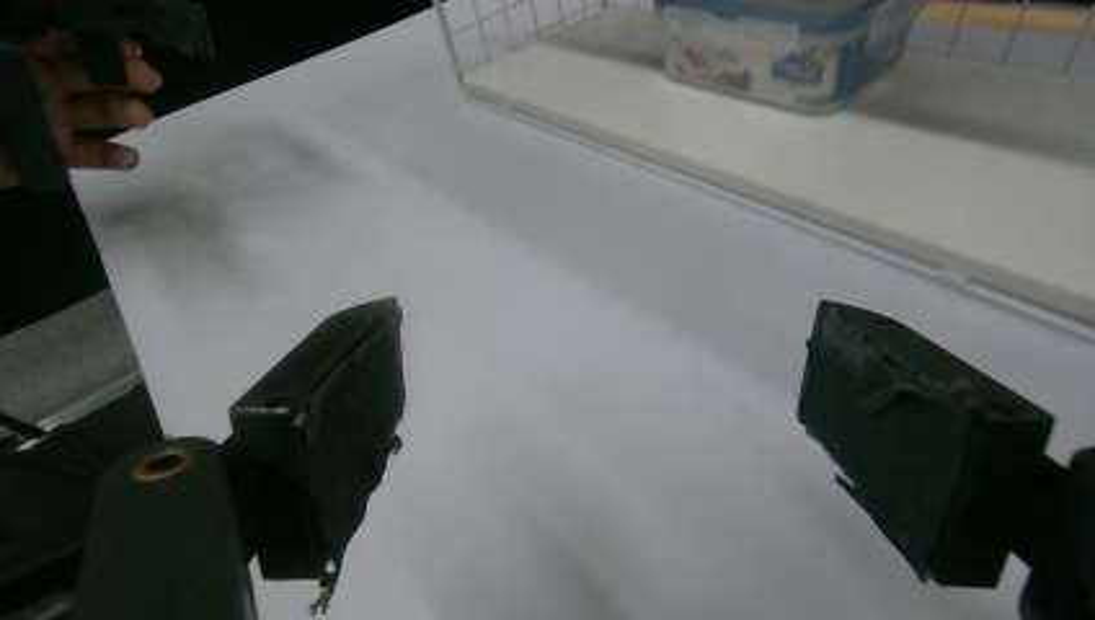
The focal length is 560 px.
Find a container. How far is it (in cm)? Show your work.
Location: (791, 55)
Endpoints: (665, 56), (900, 56)
Span in pixels = 900 − 665 = 235 px
Actual span ≈ 12.5 cm
Distance from the camera = focal length × actual span ÷ span in pixels = 560 × 12.5 ÷ 235 = 29.8 cm
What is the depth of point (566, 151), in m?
0.337
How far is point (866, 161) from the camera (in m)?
0.253
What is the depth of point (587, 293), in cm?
24.6
